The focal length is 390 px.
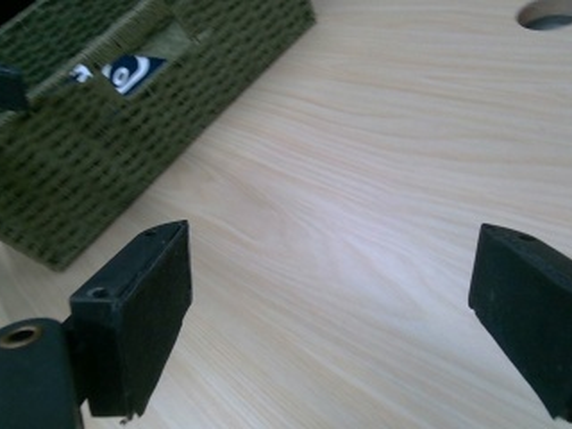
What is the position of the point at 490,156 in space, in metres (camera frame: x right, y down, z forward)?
(0.135, -0.038, 0.253)

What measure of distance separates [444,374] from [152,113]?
307 mm

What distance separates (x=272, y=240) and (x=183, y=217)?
0.310 feet

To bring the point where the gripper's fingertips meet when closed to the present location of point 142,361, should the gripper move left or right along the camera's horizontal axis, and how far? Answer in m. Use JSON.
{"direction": "left", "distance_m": 0.037}

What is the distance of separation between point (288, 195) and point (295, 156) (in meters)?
0.04

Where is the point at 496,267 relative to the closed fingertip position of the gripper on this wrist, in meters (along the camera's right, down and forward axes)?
(0.037, 0.006, -0.025)

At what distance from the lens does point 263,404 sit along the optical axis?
21.5 centimetres

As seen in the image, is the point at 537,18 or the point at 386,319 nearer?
the point at 386,319

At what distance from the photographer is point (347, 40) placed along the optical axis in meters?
0.40

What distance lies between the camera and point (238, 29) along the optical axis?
14.98 inches

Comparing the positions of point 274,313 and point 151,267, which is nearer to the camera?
point 151,267

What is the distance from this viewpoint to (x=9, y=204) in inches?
11.84

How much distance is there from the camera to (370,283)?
0.766 ft

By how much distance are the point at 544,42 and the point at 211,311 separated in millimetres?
321

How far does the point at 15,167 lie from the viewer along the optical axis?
0.966 feet

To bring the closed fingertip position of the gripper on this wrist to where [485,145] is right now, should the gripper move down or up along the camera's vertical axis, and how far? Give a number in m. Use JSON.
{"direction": "up", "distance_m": 0.053}

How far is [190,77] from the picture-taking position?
0.36 meters

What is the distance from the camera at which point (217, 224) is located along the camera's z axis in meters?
0.31

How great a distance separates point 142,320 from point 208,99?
34.4 centimetres

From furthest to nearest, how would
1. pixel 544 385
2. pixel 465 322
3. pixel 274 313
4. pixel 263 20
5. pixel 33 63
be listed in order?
pixel 33 63 → pixel 263 20 → pixel 274 313 → pixel 465 322 → pixel 544 385

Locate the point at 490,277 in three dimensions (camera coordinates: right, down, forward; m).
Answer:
(0.048, 0.015, 0.089)

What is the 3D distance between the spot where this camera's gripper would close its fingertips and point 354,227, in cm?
15.2

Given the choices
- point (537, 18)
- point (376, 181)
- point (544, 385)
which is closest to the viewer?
point (544, 385)

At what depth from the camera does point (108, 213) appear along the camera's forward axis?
355 millimetres

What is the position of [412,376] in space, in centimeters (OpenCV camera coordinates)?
(6.4, 8.2, 19.6)

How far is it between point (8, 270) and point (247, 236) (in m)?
0.26

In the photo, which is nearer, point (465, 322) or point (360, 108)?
point (465, 322)
